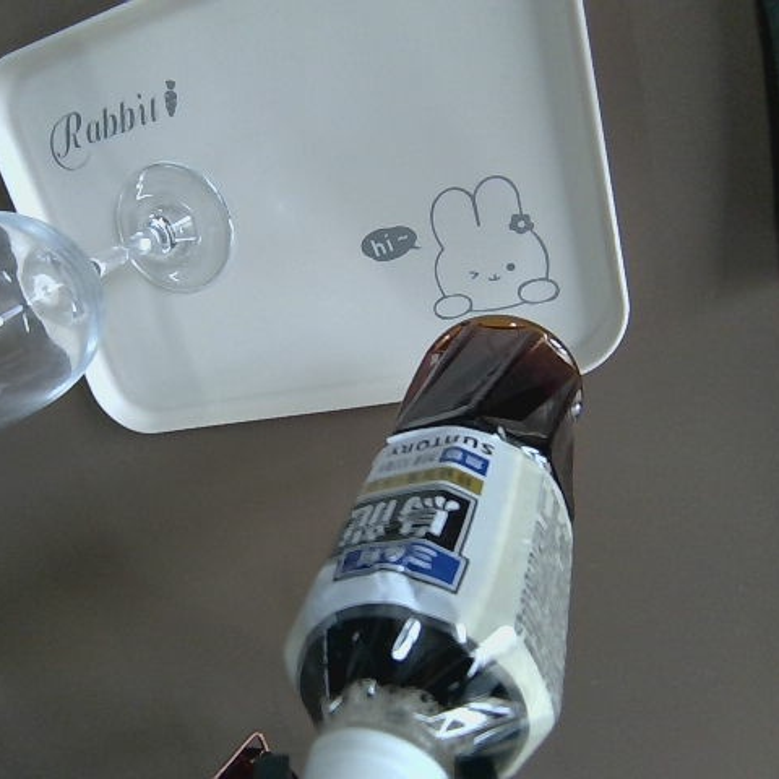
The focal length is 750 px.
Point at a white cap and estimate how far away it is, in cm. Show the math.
Position in the image: (346, 753)
Edge pixels: (310, 753), (427, 753)
Apparent size = 427 − 310 = 117 px
Actual size ≈ 2.4 cm
Distance from the camera = focal length × actual size ÷ apparent size = 750 × 2.4 ÷ 117 = 15.4 cm
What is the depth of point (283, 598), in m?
0.494
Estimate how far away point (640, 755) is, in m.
0.448
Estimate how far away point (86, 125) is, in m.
0.399
